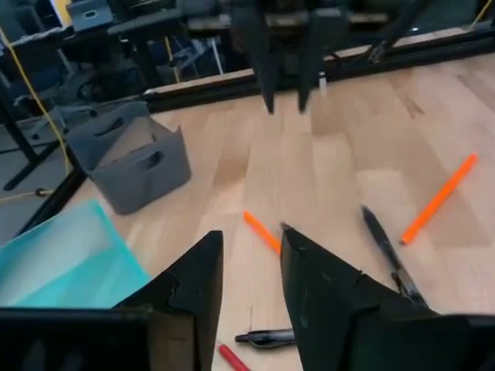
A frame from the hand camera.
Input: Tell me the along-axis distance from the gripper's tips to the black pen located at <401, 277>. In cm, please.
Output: around 14.0 cm
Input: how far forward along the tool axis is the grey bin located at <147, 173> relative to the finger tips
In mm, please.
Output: around 325 mm
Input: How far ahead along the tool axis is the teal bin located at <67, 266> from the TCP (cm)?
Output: around 25.0 cm
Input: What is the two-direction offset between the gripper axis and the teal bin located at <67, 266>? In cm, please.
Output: 19.9 cm left, then 17.0 cm down
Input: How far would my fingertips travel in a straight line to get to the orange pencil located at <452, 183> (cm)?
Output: around 33.5 cm
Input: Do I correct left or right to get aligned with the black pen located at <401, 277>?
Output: right
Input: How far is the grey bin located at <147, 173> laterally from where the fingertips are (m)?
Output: 0.110 m left
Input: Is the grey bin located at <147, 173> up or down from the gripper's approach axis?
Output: down
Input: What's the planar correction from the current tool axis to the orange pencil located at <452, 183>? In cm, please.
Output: 23.1 cm right, then 5.9 cm down
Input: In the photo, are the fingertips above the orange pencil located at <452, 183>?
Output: no
